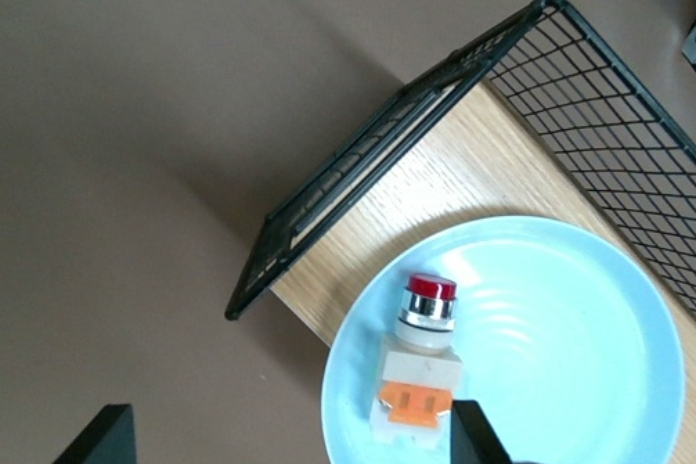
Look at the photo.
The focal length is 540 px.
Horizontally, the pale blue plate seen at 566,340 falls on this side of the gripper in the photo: right
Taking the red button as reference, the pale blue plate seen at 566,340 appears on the right side in the photo.
